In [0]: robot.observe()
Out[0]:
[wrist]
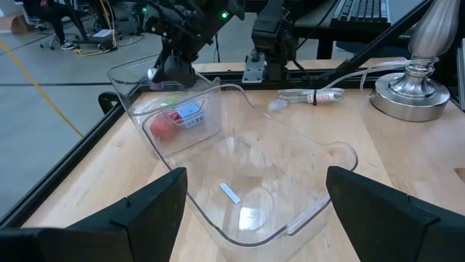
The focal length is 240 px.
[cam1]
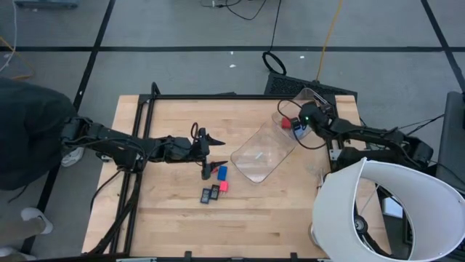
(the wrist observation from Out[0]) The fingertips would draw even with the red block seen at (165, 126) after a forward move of 31.3 cm.
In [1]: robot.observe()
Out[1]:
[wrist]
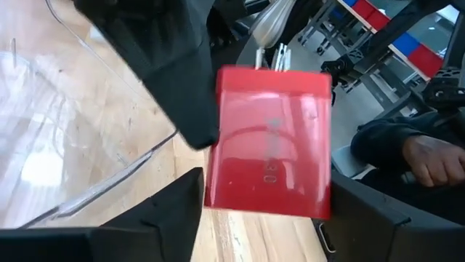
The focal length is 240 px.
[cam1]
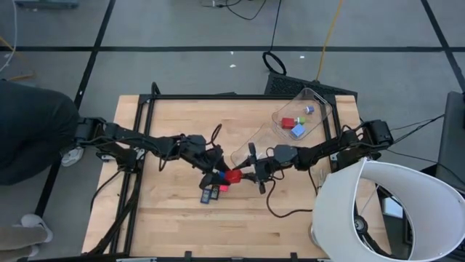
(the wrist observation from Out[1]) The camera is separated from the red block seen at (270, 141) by 9.4 cm.
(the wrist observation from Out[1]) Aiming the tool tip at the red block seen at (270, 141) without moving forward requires 0.4 cm right and 2.0 cm up.
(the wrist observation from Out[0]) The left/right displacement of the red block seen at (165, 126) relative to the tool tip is 13.7 cm left.
